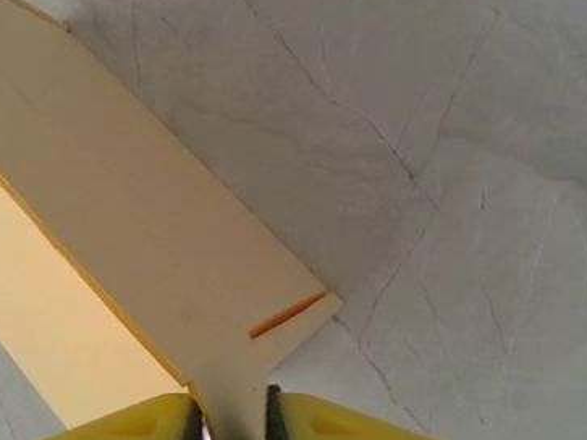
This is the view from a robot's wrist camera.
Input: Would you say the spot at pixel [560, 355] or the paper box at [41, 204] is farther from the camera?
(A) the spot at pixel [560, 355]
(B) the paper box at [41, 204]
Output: (A)
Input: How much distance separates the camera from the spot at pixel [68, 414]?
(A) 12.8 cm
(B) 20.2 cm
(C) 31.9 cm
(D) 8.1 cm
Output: (A)
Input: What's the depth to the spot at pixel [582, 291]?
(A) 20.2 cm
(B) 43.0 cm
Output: (A)
